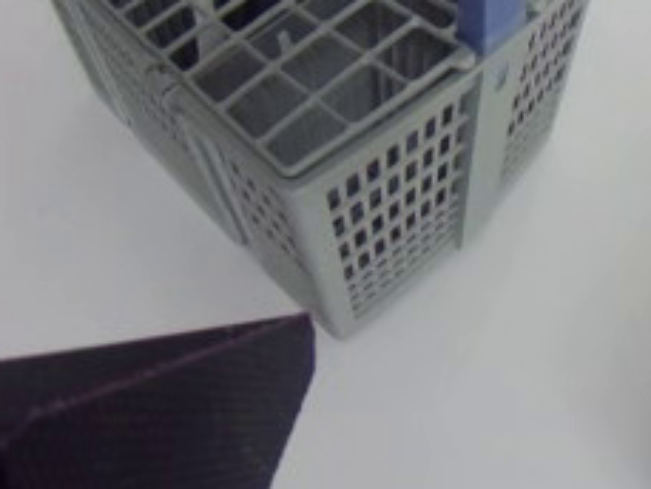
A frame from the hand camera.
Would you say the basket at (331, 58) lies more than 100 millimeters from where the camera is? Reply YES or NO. YES
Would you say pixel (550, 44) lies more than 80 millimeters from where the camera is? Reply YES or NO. YES
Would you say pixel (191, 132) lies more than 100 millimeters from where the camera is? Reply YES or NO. YES
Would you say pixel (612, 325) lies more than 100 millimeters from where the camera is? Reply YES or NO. YES
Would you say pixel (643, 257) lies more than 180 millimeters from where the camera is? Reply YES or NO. YES
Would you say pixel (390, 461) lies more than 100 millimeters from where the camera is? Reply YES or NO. YES
